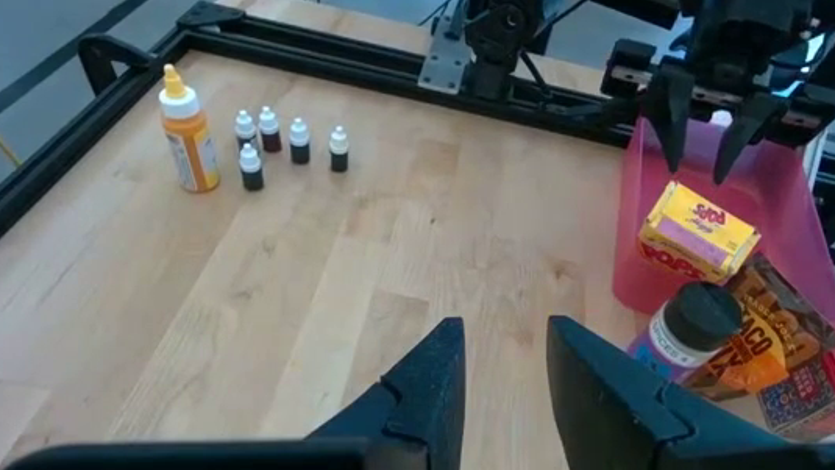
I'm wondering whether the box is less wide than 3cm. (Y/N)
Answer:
N
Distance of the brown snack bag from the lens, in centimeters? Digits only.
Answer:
35.8
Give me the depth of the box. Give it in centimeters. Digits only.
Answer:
37.9
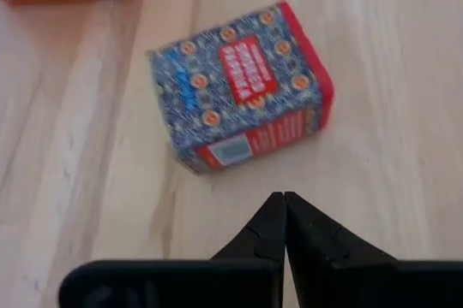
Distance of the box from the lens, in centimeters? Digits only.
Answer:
13.4
